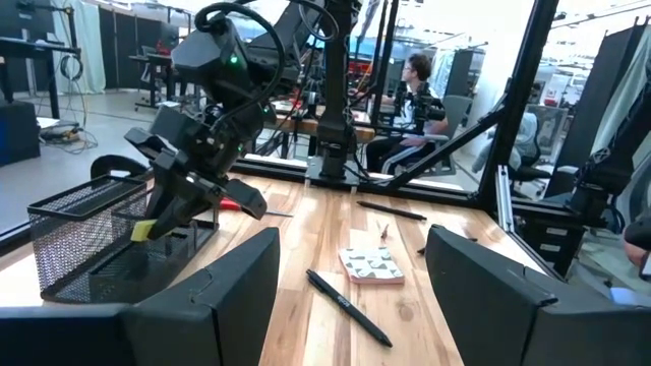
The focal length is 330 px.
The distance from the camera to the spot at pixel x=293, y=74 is 14.2 in.
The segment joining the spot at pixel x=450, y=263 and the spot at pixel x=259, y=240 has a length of 2.1 in.
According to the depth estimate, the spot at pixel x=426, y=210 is 25.9 in from the camera.
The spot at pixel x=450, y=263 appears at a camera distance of 3.5 in.
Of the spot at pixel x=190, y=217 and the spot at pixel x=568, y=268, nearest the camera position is the spot at pixel x=190, y=217.
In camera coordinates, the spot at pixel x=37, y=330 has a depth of 1.4 in.
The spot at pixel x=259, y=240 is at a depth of 3.6 in.
